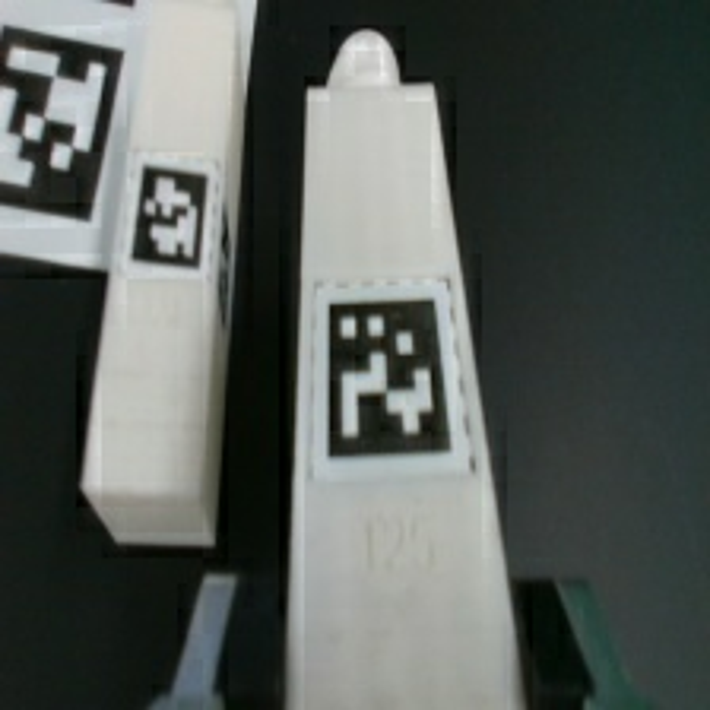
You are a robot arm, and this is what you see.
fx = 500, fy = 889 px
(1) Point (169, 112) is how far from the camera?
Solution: about 16.0 centimeters
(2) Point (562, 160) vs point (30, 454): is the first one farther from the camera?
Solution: yes
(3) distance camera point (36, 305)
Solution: about 17.1 centimeters
